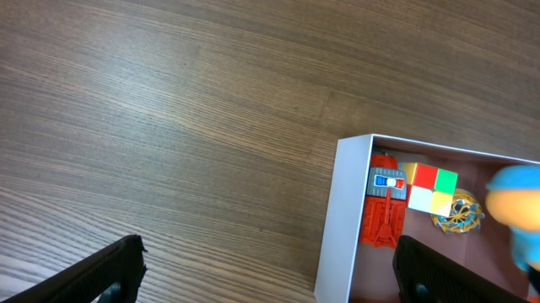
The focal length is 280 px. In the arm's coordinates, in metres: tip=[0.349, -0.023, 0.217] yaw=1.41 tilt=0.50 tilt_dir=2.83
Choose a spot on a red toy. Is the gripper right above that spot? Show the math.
Red toy: pixel (381, 230)
Spot straight below the gripper: (254, 188)
Error right in the picture ~ 0.122 m
Error up in the picture ~ -0.034 m
Picture right, in the arm's axes = (cos(yaw), sin(yaw)) = (cos(1.41), sin(1.41)) = (0.160, 0.987)
Picture up, in the arm's axes = (-sin(yaw), cos(yaw)) = (-0.987, 0.160)
Move = error right * picture right + error up * picture up = 0.122 * (0.160, 0.987) + (-0.034) * (-0.987, 0.160) = (0.053, 0.115) m
Goal = tip + move = (0.349, -0.023) + (0.053, 0.115) = (0.402, 0.092) m
Length of the move = sqrt(0.053**2 + 0.115**2) = 0.127 m
Lined up (within 0.02 m)? 0.127 >= 0.02, so no
